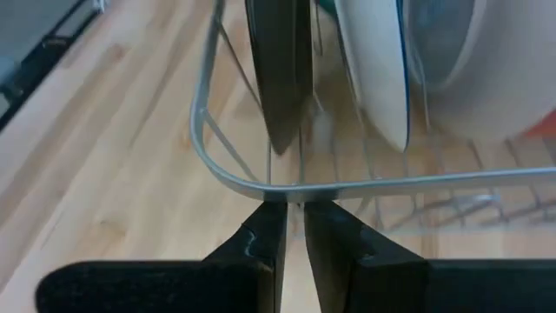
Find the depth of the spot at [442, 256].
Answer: It's about 8.2 inches away.
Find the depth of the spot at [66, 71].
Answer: It's about 15.4 inches away.
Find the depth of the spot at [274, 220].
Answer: It's about 3.1 inches away.
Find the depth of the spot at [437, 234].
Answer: It's about 8.6 inches away.
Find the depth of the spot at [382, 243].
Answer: It's about 2.6 inches away.
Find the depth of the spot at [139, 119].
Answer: It's about 12.8 inches away.
